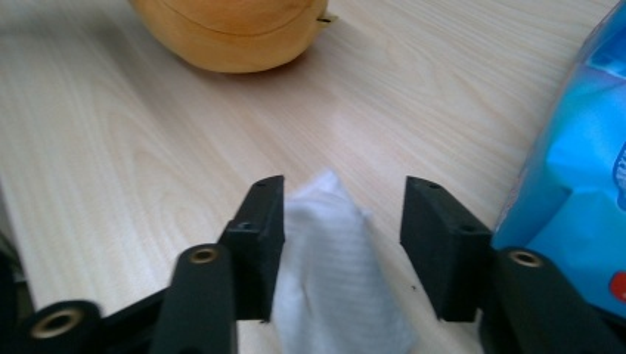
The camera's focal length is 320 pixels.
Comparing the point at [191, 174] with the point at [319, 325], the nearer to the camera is the point at [319, 325].
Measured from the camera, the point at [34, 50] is 0.247 meters away.
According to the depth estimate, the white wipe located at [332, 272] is 0.126 meters from the camera.
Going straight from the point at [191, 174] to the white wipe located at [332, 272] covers 0.096 meters.
